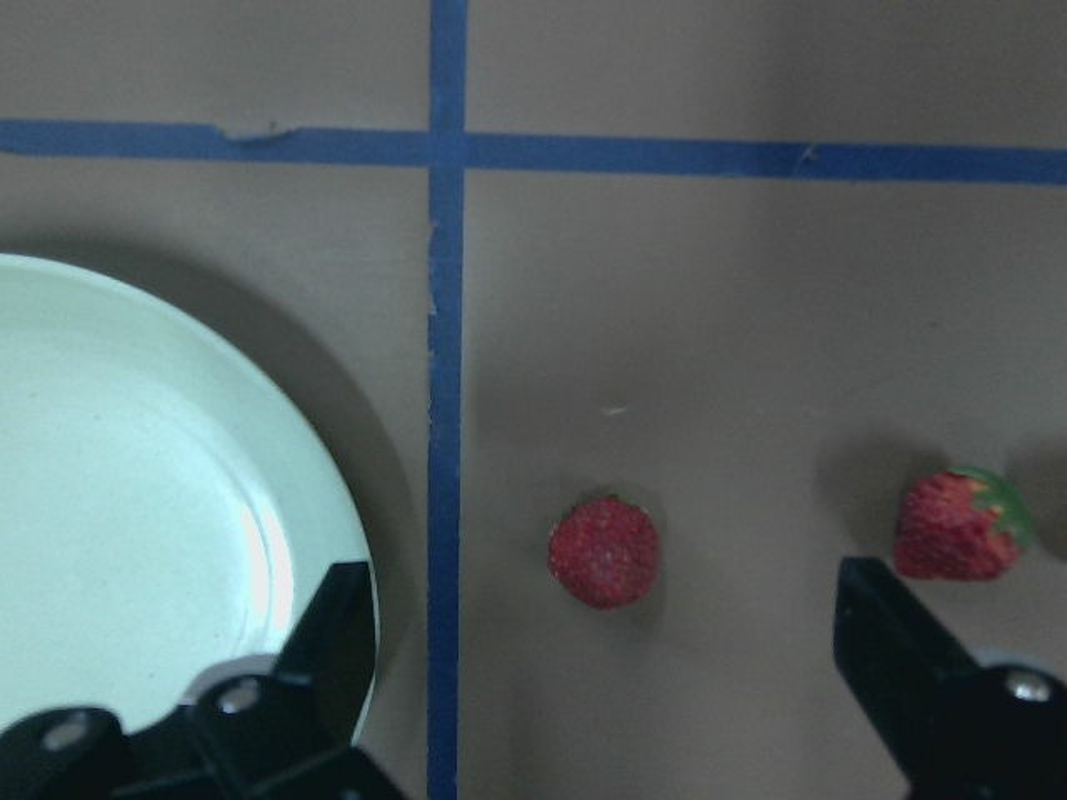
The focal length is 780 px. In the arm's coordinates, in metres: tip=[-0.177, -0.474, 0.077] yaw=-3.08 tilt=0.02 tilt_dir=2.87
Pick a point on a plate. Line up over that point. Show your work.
Plate: pixel (179, 515)
Spot straight below the gripper: (585, 473)
Error right in the picture ≈ -0.120 m
Error up in the picture ≈ -0.009 m
Picture right, in the arm's axes = (cos(yaw), sin(yaw)) = (cos(-3.08), sin(-3.08)) = (-0.998, -0.062)
Picture up, in the arm's axes = (-sin(yaw), cos(yaw)) = (0.062, -0.998)
Move = error right × picture right + error up × picture up = -0.120 × (-0.998, -0.062) + (-0.009) × (0.062, -0.998) = (0.119, 0.016) m
Goal = tip + move = (-0.177, -0.474) + (0.119, 0.016) = (-0.058, -0.458) m
Length of the move = √(0.119² + 0.016²) = 0.120 m
Lined up before the move (within 0.02 m)? 0.120 ≥ 0.02, so no
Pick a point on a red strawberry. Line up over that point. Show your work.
Red strawberry: pixel (606, 542)
Spot straight below the gripper: (585, 473)
Error right in the picture ≈ 0.004 m
Error up in the picture ≈ -0.011 m
Picture right, in the arm's axes = (cos(yaw), sin(yaw)) = (cos(-3.08), sin(-3.08)) = (-0.998, -0.062)
Picture up, in the arm's axes = (-sin(yaw), cos(yaw)) = (0.062, -0.998)
Move = error right × picture right + error up × picture up = 0.004 × (-0.998, -0.062) + (-0.011) × (0.062, -0.998) = (-0.005, 0.011) m
Goal = tip + move = (-0.177, -0.474) + (-0.005, 0.011) = (-0.182, -0.463) m
Length of the move = √((-0.005)² + 0.011²) = 0.012 m
Lined up before the move (within 0.02 m)? 0.012 < 0.02, so yes
